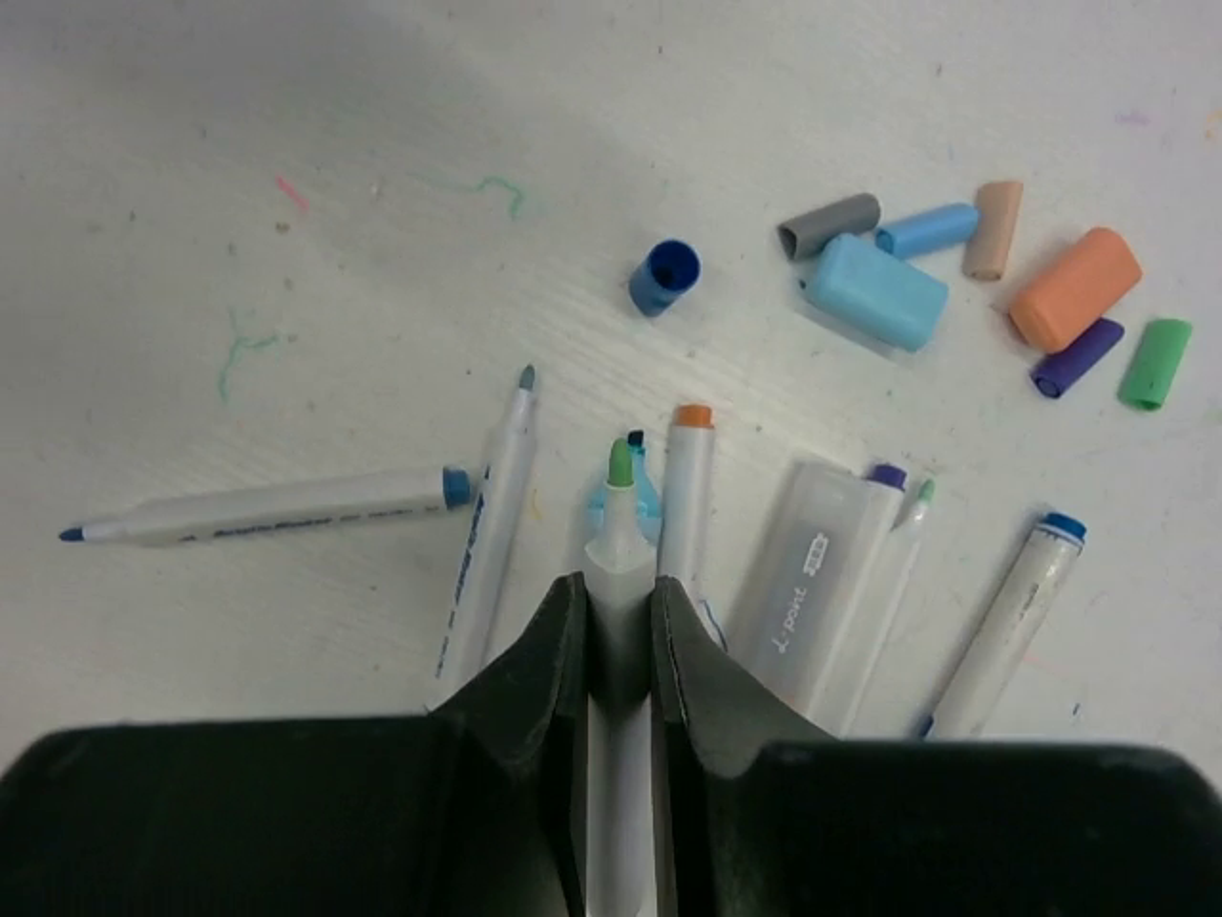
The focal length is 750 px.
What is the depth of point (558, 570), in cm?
23.2
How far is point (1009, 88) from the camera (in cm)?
25.0
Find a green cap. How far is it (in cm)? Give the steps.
Position in the image: (1165, 339)
Endpoints: (1136, 408), (1175, 319)
Span in the image = √((1175 − 1136)² + (408 − 319)²) = 97 px
Actual span ≈ 3.3 cm
Depth = focal length × actual span ÷ span in the image = 750 × 3.3 ÷ 97 = 25.5 cm
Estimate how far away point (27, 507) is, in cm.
20.8
